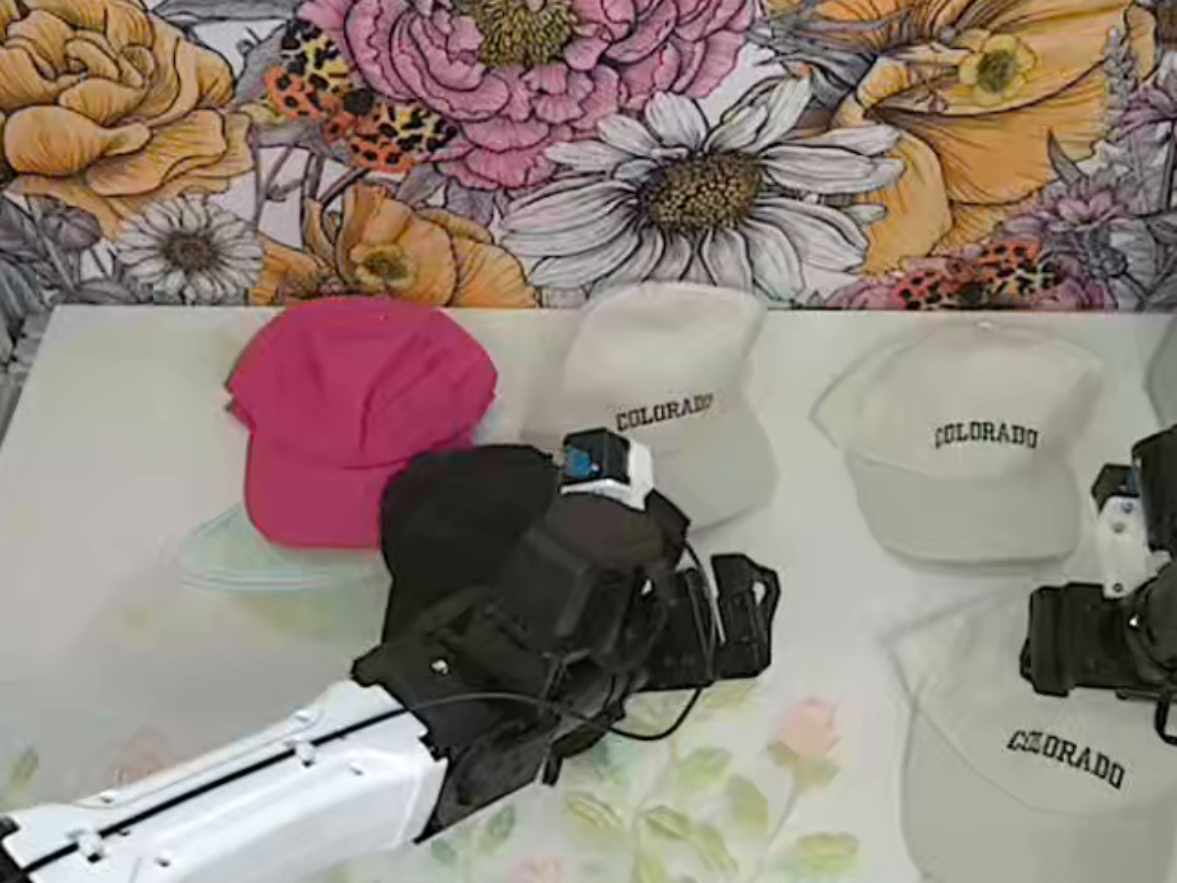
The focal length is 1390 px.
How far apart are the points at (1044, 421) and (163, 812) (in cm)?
80.1
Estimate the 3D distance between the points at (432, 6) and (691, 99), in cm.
21.5
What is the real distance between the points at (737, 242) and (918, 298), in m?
0.188
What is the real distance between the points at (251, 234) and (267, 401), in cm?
16.2
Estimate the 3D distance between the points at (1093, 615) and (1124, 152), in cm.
47.4
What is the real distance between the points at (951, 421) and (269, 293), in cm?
61.2
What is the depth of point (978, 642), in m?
0.985
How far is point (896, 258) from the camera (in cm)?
123.6
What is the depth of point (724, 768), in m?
0.964
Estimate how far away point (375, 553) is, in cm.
101.3
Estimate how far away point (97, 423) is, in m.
1.173
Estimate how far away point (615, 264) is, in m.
1.238
